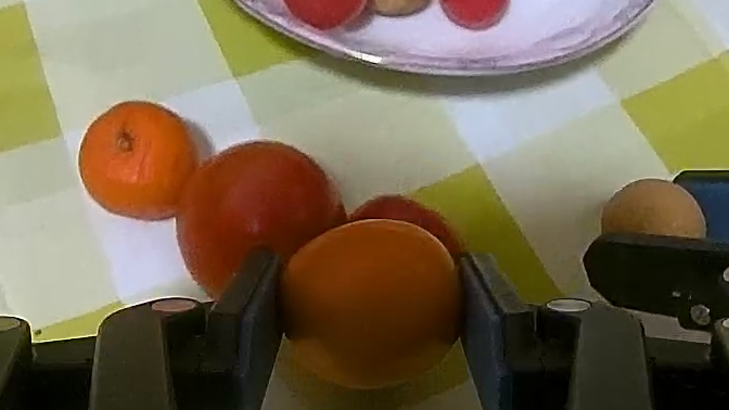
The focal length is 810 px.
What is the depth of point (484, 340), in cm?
11.9
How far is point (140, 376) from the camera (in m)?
0.085
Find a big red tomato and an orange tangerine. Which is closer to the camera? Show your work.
Big red tomato: at (257, 215), depth ≈ 18.3 cm
Orange tangerine: at (371, 302), depth ≈ 13.4 cm
Compare the depths: 13.4 < 18.3
Answer: orange tangerine
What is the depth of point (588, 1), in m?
0.265
